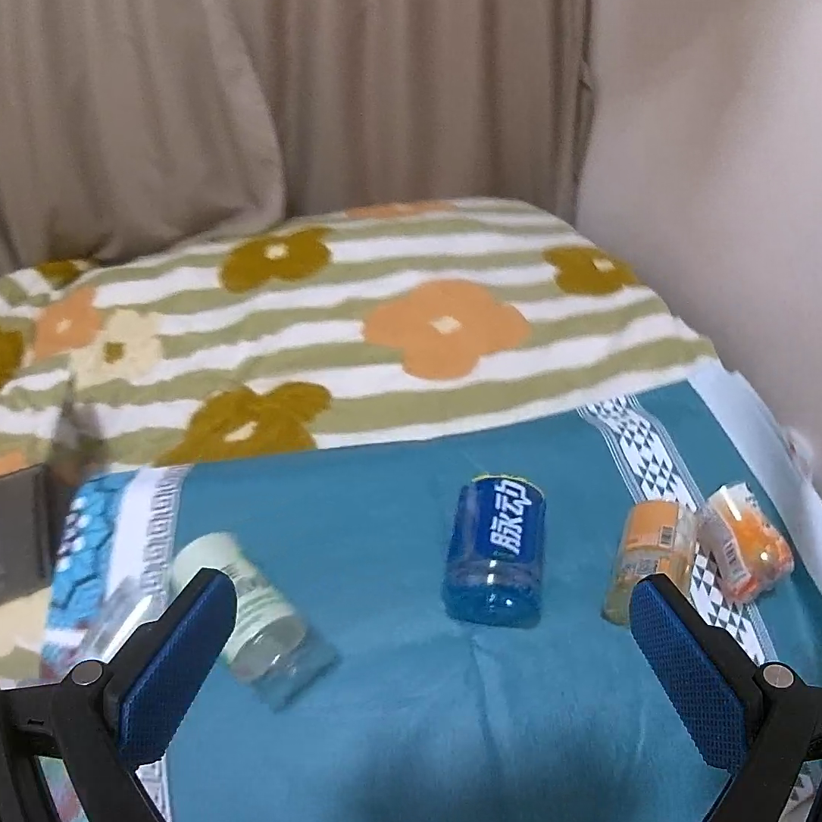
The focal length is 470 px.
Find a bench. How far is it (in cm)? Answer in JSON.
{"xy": [514, 771], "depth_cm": 23.8}
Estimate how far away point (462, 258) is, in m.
0.972
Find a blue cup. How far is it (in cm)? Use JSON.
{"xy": [497, 554], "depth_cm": 27.7}
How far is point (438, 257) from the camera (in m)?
0.970
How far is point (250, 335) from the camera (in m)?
0.808
